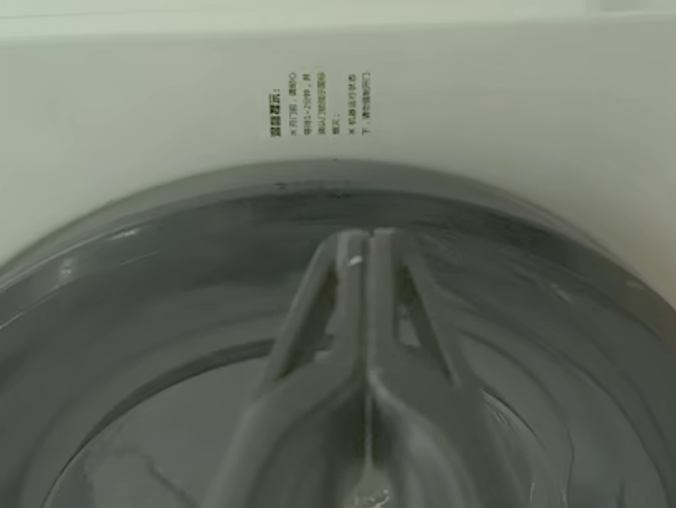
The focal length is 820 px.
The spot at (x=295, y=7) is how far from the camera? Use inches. 16.4
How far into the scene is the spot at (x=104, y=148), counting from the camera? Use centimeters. 39.4
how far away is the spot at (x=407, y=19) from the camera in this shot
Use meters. 0.386
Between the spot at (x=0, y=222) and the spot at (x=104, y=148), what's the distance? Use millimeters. 63
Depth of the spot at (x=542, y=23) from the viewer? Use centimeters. 38.4
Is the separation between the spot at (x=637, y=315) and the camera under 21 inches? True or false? True.
